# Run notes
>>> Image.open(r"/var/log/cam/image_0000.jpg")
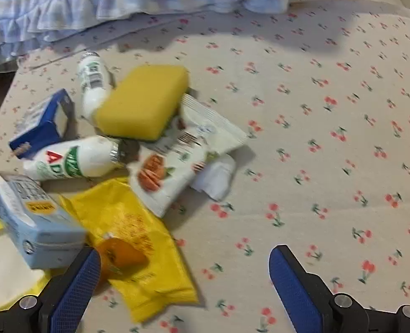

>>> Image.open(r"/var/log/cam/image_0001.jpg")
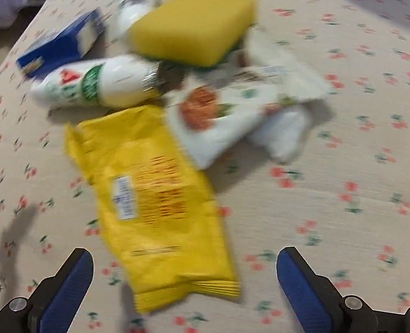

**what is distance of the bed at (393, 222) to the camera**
roughly 120 mm

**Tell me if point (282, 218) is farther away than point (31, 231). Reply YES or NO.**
NO

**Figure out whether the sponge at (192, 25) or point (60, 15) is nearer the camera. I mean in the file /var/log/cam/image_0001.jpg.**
the sponge at (192, 25)

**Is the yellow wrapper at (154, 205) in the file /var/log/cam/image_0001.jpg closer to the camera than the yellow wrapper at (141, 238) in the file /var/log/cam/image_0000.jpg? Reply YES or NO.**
YES

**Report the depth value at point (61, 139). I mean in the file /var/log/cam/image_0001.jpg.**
roughly 181 mm

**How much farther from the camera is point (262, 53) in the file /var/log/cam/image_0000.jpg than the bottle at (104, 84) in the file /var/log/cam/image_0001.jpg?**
119 mm

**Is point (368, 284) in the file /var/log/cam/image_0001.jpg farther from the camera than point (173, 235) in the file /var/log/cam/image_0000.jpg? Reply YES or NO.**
NO

